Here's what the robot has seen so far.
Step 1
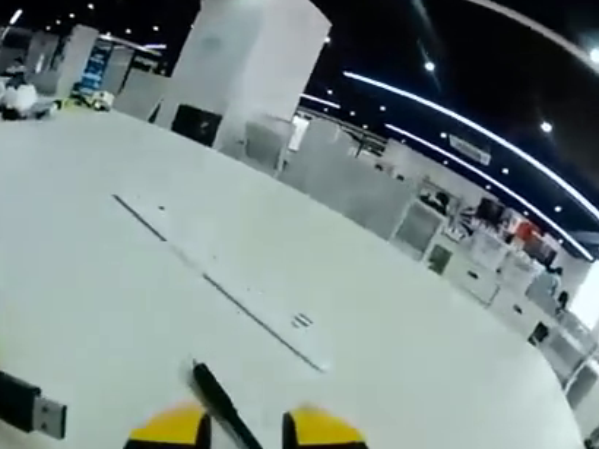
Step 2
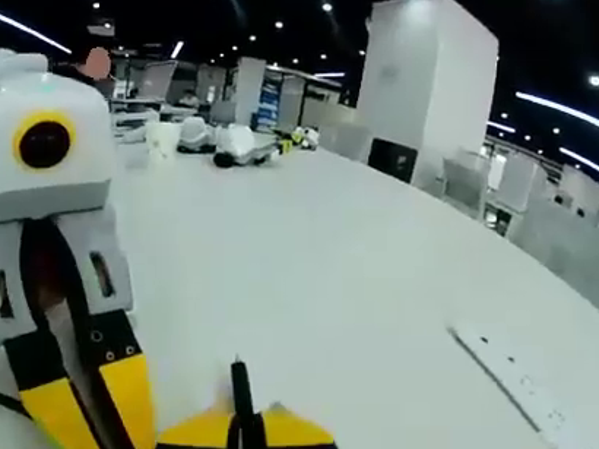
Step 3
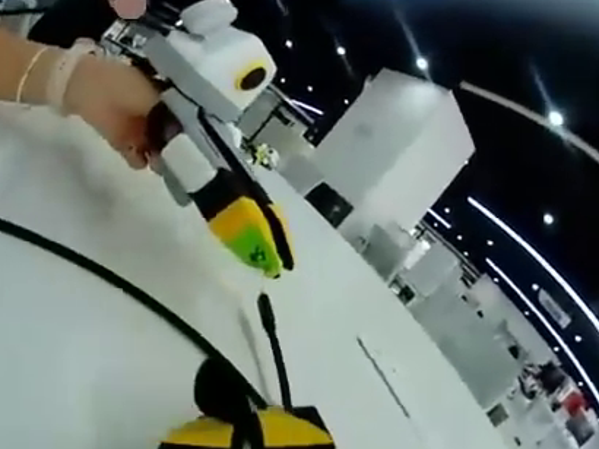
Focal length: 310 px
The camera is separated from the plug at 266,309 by 21.4 cm.
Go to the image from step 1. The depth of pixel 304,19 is 279.9 cm.
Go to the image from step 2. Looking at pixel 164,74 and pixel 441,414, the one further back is pixel 164,74.
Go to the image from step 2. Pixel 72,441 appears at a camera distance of 6.2 cm.
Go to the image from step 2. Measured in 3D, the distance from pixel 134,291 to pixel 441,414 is 21.9 cm.
